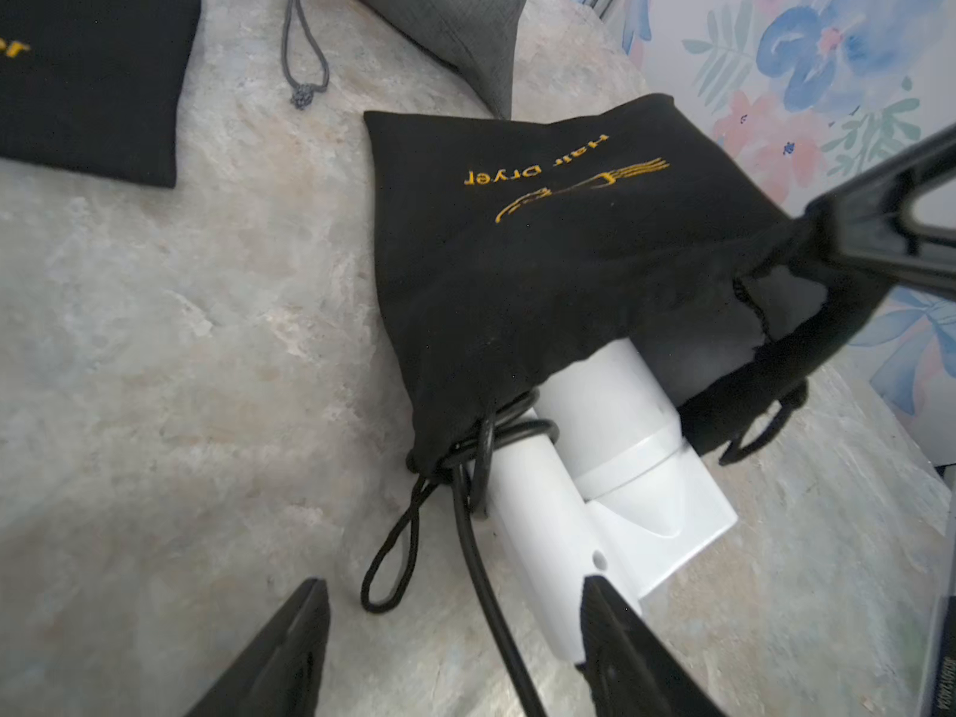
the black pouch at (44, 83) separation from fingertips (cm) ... 25.9
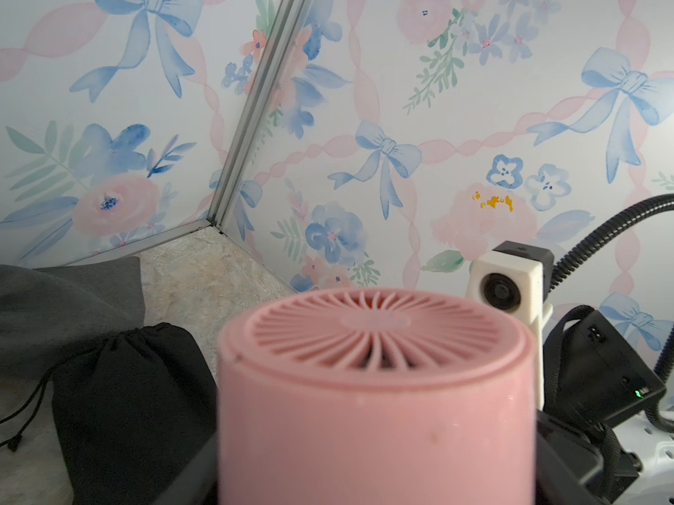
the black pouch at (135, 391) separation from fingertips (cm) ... 33.4
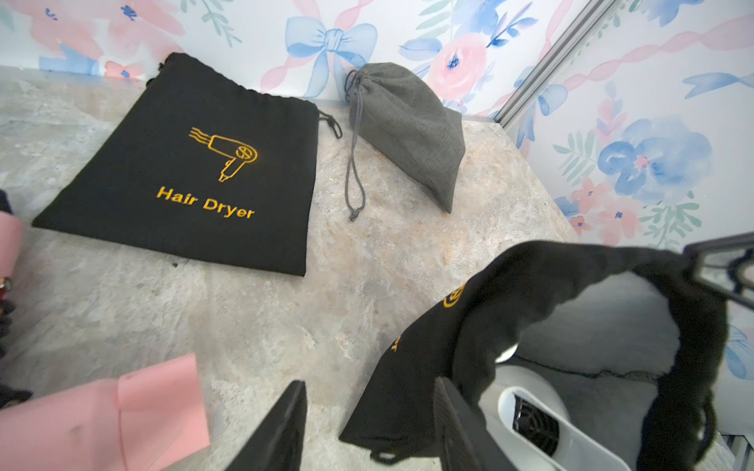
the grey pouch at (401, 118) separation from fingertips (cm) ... 33.1
